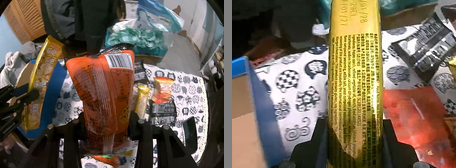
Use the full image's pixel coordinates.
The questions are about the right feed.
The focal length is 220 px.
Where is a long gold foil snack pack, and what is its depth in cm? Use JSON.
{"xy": [354, 84], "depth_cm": 11.3}
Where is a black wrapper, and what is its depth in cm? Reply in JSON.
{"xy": [429, 49], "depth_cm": 34.5}
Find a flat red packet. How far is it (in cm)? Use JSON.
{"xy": [413, 113], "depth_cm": 28.1}
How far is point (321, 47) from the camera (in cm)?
37.1
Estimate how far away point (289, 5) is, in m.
0.41
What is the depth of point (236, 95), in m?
0.28
